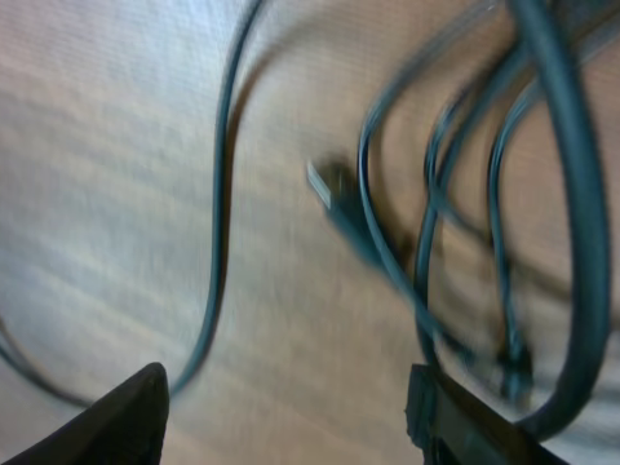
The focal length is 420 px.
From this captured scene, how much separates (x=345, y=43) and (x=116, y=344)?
0.545 feet

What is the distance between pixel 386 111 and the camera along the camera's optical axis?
0.441 feet

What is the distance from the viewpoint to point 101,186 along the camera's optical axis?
0.177 meters

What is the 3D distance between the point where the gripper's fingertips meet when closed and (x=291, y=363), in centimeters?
7.6

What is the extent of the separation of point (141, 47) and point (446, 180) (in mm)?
121

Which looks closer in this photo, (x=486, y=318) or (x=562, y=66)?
(x=562, y=66)

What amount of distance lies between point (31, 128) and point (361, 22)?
150 mm

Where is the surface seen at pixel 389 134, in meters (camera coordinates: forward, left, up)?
(0.136, -0.025, 0.031)

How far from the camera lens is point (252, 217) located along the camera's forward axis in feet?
0.518

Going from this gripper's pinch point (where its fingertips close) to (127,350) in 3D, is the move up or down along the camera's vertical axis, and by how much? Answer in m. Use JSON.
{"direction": "down", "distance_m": 0.022}

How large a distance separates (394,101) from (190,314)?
0.118 m

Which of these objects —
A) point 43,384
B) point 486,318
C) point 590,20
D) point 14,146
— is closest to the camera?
point 590,20

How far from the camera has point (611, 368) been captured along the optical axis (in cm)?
13.2

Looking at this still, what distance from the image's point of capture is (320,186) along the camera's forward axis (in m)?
0.147

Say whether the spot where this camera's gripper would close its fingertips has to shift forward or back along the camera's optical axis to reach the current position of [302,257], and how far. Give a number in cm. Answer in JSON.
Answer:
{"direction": "forward", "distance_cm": 6.1}

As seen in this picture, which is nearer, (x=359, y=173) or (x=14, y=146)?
(x=359, y=173)

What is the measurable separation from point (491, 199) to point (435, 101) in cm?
3.5

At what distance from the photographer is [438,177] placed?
0.134 m

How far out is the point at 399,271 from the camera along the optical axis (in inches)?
5.65

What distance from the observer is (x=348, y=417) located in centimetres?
16.6

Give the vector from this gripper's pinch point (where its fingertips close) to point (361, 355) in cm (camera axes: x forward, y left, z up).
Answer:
(6.3, -2.3, -1.2)

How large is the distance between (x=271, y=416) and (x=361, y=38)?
15.1 centimetres

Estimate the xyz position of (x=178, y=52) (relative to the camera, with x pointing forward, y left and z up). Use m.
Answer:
(0.151, 0.048, 0.066)

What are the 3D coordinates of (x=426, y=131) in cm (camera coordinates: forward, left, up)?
(13.2, -3.6, 3.2)

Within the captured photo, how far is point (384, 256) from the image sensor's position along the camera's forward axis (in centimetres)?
14.3

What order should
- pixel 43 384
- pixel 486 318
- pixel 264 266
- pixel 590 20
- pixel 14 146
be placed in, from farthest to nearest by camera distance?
pixel 43 384 > pixel 14 146 > pixel 264 266 > pixel 486 318 > pixel 590 20

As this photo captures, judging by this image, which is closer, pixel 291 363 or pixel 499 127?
pixel 499 127
